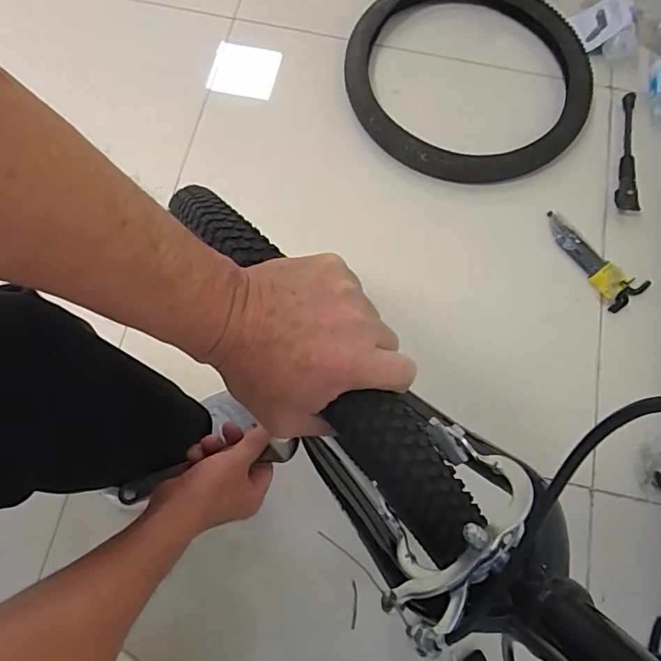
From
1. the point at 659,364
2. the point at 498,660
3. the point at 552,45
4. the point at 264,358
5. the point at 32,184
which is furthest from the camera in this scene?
the point at 552,45

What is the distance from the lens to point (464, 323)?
0.912 meters

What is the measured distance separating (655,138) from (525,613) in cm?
101.7

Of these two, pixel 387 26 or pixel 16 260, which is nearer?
pixel 16 260

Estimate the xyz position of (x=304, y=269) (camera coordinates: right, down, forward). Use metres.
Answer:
(-0.016, -0.038, 0.300)

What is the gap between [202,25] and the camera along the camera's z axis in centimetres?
99.6

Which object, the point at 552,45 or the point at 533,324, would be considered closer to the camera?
the point at 533,324

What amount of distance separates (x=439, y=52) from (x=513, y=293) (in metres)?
0.522

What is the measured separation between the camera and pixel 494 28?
974mm

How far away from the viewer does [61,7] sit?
38.63 inches

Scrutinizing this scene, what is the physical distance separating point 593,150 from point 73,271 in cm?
98.4

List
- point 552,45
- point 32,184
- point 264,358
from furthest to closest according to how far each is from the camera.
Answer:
point 552,45, point 264,358, point 32,184

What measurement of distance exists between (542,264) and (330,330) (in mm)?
723

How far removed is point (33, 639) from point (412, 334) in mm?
750

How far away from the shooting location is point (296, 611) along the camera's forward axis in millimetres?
722

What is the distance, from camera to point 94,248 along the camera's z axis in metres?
0.214

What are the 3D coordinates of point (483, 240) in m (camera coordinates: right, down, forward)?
(0.288, -0.168, 0.906)

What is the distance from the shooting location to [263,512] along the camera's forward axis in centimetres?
73.5

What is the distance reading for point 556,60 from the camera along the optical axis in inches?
37.62

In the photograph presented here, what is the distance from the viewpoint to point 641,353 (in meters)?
0.806

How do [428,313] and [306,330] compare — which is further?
[428,313]

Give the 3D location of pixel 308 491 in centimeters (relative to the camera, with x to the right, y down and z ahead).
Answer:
(-3.3, 24.2, 72.3)

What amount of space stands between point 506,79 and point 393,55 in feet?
0.768
